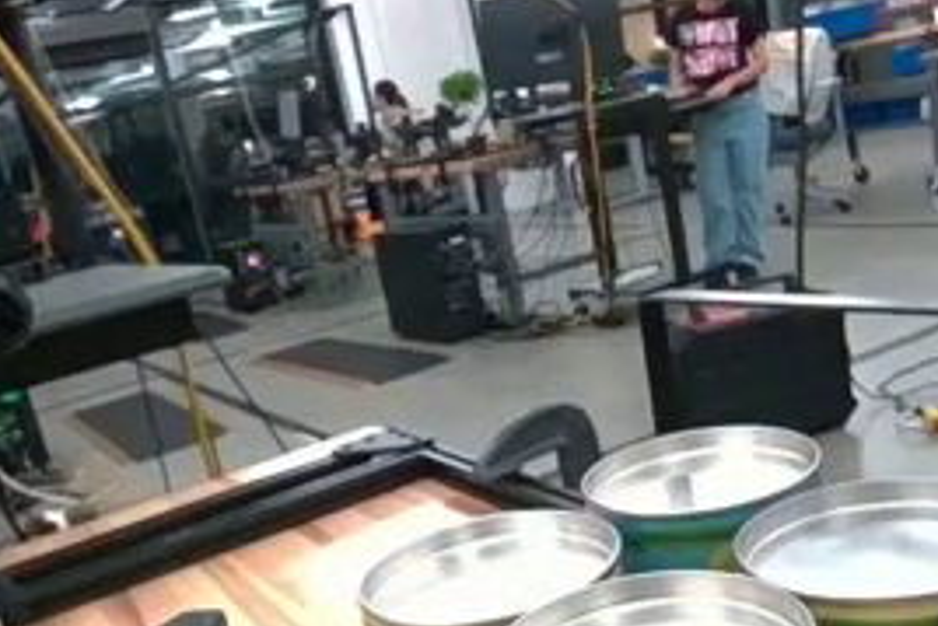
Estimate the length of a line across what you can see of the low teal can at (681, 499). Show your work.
True span ≈ 5.9 cm
Endpoints: (590, 504), (793, 494)
Apparent span = √((793 − 590)² + (504 − 494)²) = 203 px
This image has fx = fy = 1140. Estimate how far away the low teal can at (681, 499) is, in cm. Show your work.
Depth = focal length × true span ÷ apparent span = 1140 × 5.9 ÷ 203 = 33.1 cm
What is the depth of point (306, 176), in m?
5.42
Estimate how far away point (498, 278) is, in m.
5.55
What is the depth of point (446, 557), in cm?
30.5
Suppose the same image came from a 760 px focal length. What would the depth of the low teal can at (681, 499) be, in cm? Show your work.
Depth = focal length × true span ÷ apparent span = 760 × 5.9 ÷ 203 = 22.1 cm
